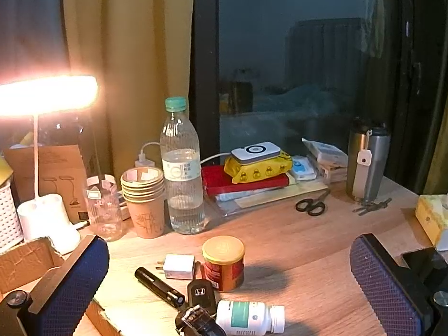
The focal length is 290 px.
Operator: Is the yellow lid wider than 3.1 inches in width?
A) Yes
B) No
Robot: B) No
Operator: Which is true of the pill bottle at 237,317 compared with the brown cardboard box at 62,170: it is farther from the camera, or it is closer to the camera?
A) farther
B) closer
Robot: B) closer
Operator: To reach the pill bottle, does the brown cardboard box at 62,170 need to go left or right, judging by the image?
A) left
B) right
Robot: B) right
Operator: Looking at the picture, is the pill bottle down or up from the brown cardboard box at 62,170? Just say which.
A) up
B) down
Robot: B) down
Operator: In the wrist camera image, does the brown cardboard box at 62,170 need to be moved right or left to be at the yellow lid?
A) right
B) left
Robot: A) right
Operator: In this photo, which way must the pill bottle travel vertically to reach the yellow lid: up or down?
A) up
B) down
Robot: A) up
